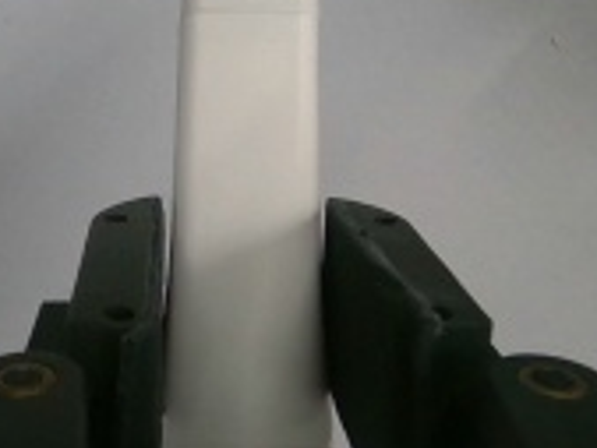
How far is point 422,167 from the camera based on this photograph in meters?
0.218

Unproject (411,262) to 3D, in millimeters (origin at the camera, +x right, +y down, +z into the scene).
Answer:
(13, 5, 91)

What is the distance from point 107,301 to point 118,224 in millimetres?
20

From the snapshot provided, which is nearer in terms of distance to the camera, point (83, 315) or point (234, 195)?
point (83, 315)

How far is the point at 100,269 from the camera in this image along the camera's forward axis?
89 millimetres

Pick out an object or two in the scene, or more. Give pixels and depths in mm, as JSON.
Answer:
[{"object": "white plastic tube", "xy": [245, 259], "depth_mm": 100}]

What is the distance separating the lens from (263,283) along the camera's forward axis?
0.099 meters

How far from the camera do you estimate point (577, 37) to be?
10.43 inches

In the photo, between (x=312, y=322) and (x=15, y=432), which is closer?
(x=15, y=432)

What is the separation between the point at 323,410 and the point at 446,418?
23mm

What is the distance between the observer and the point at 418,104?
0.223 m

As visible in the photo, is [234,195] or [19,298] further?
[19,298]

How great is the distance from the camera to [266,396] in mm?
96

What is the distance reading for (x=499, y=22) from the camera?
0.814ft

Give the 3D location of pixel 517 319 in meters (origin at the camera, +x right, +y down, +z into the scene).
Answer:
(0.060, 0.027, 0.223)

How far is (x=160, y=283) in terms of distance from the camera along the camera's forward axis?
94mm

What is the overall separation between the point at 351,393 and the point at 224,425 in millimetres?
16
